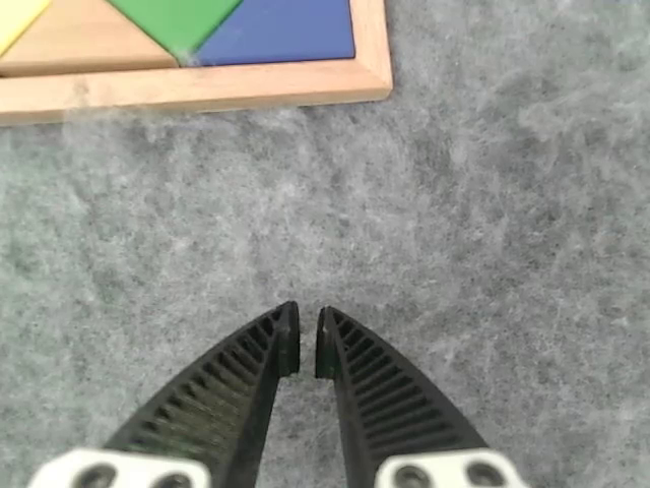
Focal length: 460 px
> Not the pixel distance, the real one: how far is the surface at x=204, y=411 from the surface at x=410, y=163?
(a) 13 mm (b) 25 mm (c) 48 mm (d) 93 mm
d
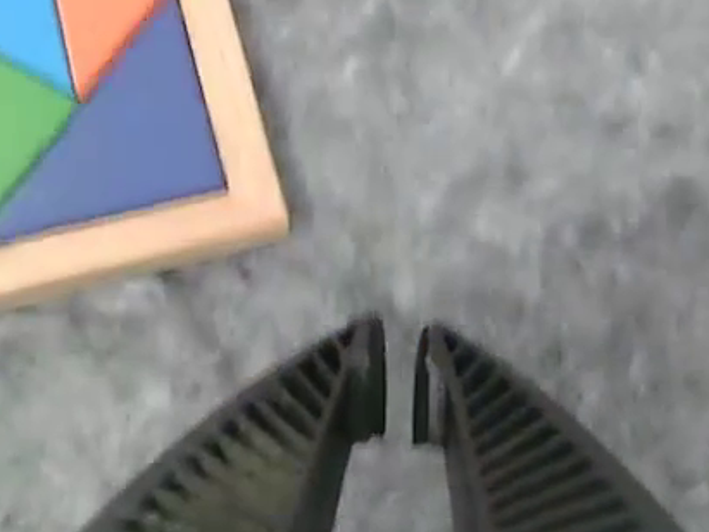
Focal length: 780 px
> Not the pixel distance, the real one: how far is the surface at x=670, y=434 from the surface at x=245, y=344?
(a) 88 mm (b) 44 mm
a
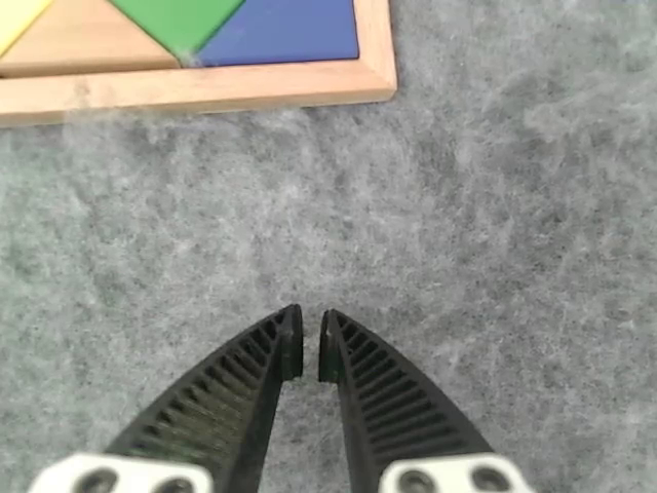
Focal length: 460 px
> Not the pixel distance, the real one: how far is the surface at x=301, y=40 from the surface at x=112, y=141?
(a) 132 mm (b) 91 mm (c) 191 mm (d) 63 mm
d
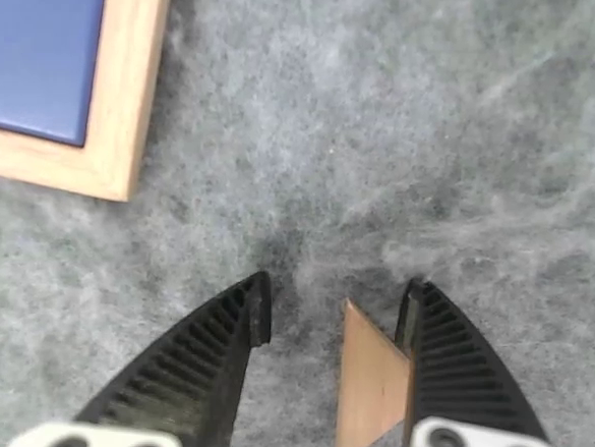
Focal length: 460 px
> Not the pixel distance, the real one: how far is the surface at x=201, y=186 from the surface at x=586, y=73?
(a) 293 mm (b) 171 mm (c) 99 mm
c
